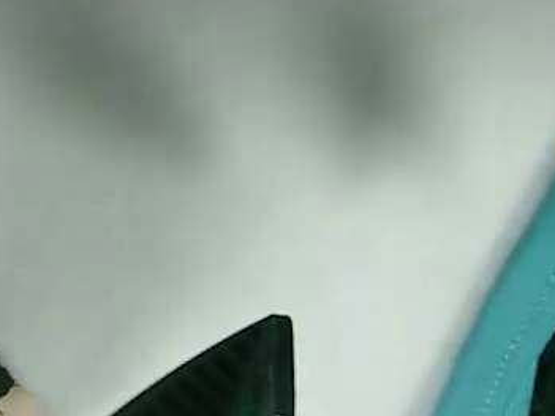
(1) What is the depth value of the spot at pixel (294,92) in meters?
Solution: Around 0.138 m
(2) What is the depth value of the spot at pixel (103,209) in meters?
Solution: Around 0.152 m
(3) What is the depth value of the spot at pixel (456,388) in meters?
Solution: Around 0.161 m
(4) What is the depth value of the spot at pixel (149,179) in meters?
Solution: Around 0.148 m
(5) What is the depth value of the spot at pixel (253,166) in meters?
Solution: Around 0.145 m
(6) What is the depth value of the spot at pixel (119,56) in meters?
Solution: Around 0.139 m
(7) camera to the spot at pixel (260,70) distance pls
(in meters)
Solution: Around 0.137 m
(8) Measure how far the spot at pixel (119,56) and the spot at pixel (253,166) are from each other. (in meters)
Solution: Around 0.033 m
